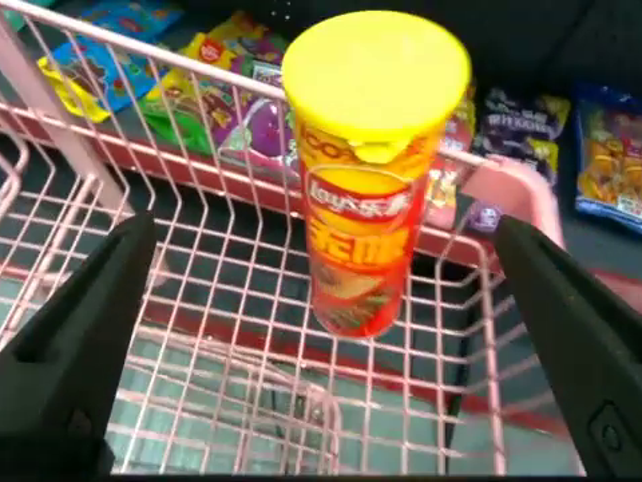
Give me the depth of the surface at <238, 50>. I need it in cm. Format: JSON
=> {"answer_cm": 59.5}
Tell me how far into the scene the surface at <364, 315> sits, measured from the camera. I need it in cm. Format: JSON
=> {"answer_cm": 28.1}
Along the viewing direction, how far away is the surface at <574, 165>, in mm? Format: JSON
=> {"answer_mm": 580}
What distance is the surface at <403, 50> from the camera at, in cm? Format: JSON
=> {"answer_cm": 17.3}
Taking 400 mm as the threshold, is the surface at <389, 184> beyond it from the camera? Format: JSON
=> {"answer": false}
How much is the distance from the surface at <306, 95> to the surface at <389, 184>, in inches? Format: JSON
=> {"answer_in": 1.9}
